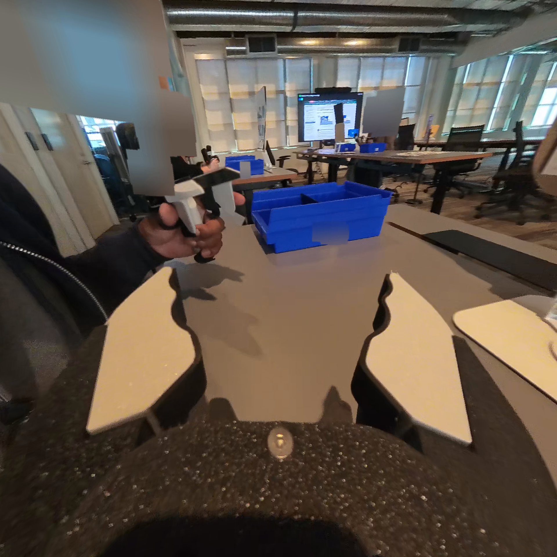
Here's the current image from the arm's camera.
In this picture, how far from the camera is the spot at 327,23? Close to 13.6 feet.
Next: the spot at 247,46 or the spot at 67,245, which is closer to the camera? The spot at 67,245 is nearer.
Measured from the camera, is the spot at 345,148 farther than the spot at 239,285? yep
